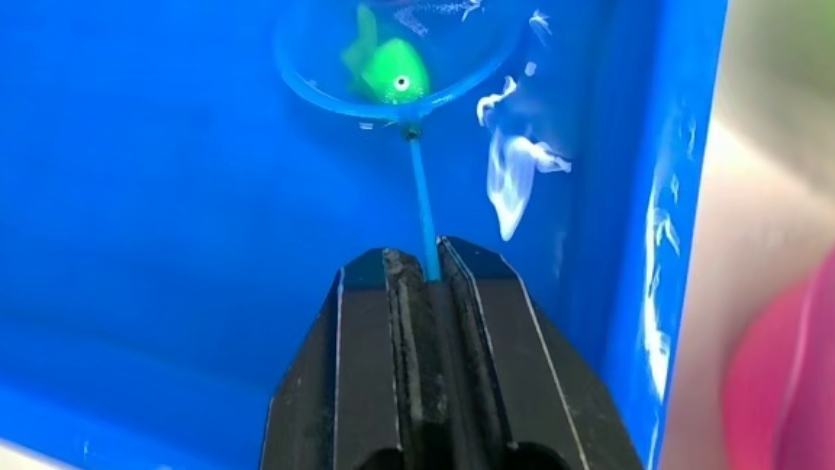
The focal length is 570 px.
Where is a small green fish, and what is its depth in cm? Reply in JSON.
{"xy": [389, 70], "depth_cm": 15.2}
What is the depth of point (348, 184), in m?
0.166
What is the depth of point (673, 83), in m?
0.097
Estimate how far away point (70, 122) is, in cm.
20.1
